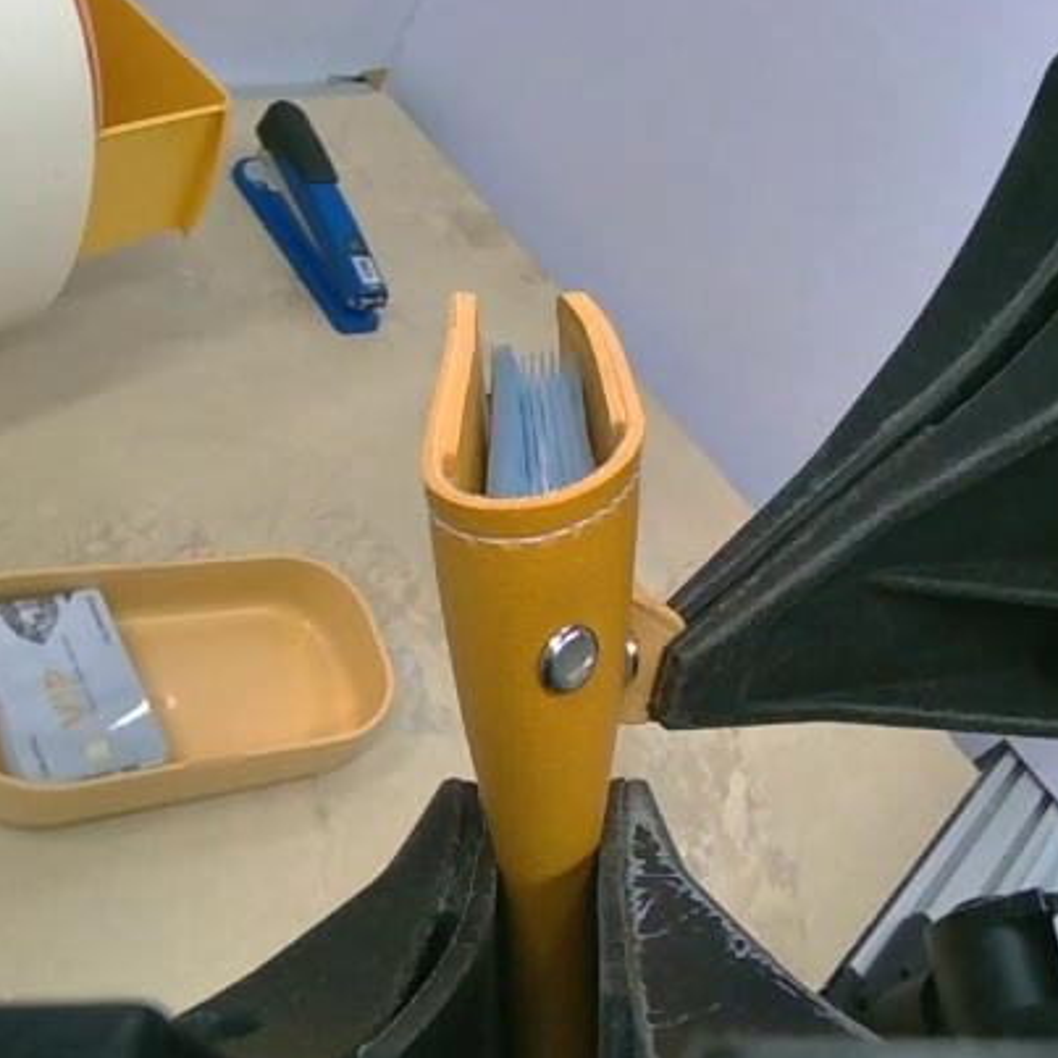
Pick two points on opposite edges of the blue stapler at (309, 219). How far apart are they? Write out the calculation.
True size ~ 14.8 cm
Endpoints: (258, 127), (370, 329)
Apparent size = sqrt((370 - 258)**2 + (329 - 127)**2) = 231 px
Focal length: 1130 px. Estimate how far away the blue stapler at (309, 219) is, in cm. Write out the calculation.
Depth = focal length * true size / apparent size = 1130 * 14.8 / 231 = 72.4 cm
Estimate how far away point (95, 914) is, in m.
0.450
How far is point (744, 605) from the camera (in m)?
0.162
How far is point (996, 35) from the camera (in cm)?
66.1
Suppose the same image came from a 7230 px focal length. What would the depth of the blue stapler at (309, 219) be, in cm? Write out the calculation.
Depth = focal length * true size / apparent size = 7230 * 14.8 / 231 = 463.2 cm
